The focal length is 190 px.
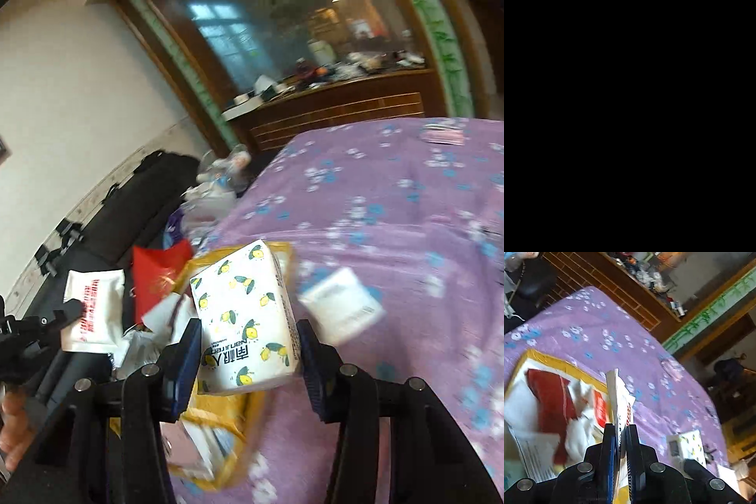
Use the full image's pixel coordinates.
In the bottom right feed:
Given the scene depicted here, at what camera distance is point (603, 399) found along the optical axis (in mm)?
337

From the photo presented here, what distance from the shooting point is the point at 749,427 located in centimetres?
208.2

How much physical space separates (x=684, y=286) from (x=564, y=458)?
147.2 cm

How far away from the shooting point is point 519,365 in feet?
0.79

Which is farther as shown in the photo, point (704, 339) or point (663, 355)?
point (704, 339)

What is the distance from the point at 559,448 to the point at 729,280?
4.786 feet

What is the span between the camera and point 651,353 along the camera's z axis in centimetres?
73.9

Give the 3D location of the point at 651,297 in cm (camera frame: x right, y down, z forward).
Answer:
(14.9, -54.4, 123.0)

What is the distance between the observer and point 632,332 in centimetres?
72.1

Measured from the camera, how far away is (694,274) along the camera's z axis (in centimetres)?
127.9

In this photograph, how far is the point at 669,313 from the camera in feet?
4.29

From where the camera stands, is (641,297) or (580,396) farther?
(641,297)

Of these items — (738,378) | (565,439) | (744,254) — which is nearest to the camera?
(565,439)

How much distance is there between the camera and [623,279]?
1.15 metres

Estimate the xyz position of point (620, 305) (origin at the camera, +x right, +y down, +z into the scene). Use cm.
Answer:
(-5.8, -49.4, 125.6)

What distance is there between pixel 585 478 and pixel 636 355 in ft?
1.91

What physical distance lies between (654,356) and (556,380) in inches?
20.15
